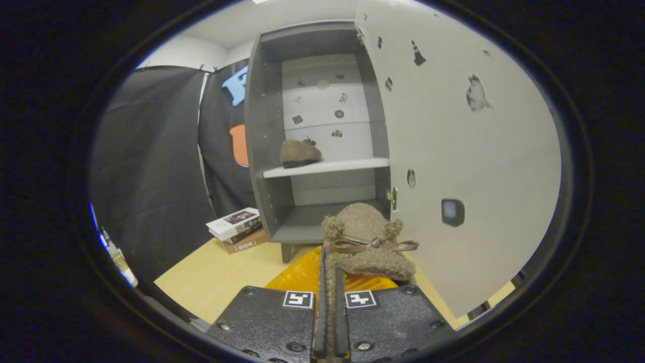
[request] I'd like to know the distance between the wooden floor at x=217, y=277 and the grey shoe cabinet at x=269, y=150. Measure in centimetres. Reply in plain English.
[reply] A string stretched from the wooden floor at x=217, y=277 to the grey shoe cabinet at x=269, y=150 would measure 51.9 cm.
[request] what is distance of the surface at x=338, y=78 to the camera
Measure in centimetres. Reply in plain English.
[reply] The surface at x=338, y=78 has a depth from the camera of 57.2 cm.
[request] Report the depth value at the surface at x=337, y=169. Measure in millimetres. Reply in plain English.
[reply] The depth of the surface at x=337, y=169 is 401 mm.
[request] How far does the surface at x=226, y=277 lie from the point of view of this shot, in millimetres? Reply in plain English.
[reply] The distance from the camera to the surface at x=226, y=277 is 358 mm.
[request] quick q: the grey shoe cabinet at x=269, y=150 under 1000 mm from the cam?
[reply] Yep
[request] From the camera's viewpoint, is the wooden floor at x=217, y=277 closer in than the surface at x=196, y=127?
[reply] Yep
